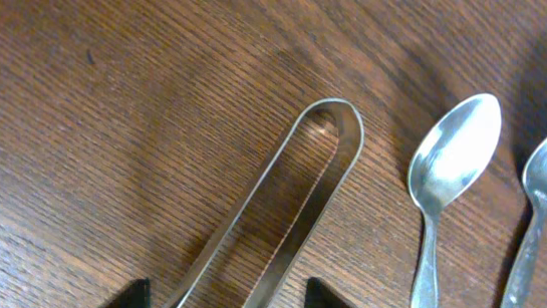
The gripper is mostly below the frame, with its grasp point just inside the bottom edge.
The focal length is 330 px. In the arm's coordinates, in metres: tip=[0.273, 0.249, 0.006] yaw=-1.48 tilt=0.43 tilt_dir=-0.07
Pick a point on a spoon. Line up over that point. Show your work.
Spoon: pixel (454, 154)
Where the gripper would land: (222, 275)
Offset right in the picture ≈ 0.076 m
Offset up in the picture ≈ 0.043 m
Picture right, in the arm's axes = (cos(yaw), sin(yaw)) = (cos(-1.48), sin(-1.48)) = (0.091, -0.996)
Picture up, in the arm's axes = (-sin(yaw), cos(yaw)) = (0.996, 0.091)
Move = offset right × picture right + offset up × picture up = 0.076 × (0.091, -0.996) + 0.043 × (0.996, 0.091) = (0.050, -0.072) m
New position = tip + move = (0.273, 0.249) + (0.050, -0.072) = (0.323, 0.177) m
Distance to move = √(0.050² + (-0.072)²) = 0.088 m
Lined up before moving (within 0.02 m)? 0.088 ≥ 0.02, so no
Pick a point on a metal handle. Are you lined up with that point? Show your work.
Metal handle: pixel (425, 285)
Where the gripper would land: (222, 275)
Offset right in the picture ≈ 0.077 m
Offset up in the picture ≈ -0.006 m
Picture right, in the arm's axes = (cos(yaw), sin(yaw)) = (cos(-1.48), sin(-1.48)) = (0.091, -0.996)
Picture up, in the arm's axes = (-sin(yaw), cos(yaw)) = (0.996, 0.091)
Move = offset right × picture right + offset up × picture up = 0.077 × (0.091, -0.996) + (-0.006) × (0.996, 0.091) = (0.001, -0.077) m
New position = tip + move = (0.273, 0.249) + (0.001, -0.077) = (0.274, 0.172) m
Distance to move = √(0.001² + (-0.077)²) = 0.077 m
Lined up (within 0.02 m)? 0.077 ≥ 0.02, so no
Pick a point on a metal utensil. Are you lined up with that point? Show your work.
Metal utensil: pixel (346, 120)
Where the gripper would land: (222, 275)
Offset right in the picture ≈ 0.044 m
Offset up in the picture ≈ 0.055 m
Picture right, in the arm's axes = (cos(yaw), sin(yaw)) = (cos(-1.48), sin(-1.48)) = (0.091, -0.996)
Picture up, in the arm's axes = (-sin(yaw), cos(yaw)) = (0.996, 0.091)
Move = offset right × picture right + offset up × picture up = 0.044 × (0.091, -0.996) + 0.055 × (0.996, 0.091) = (0.059, -0.039) m
New position = tip + move = (0.273, 0.249) + (0.059, -0.039) = (0.332, 0.210) m
Distance to move = √(0.059² + (-0.039)²) = 0.071 m
Lined up (within 0.02 m)? 0.071 ≥ 0.02, so no
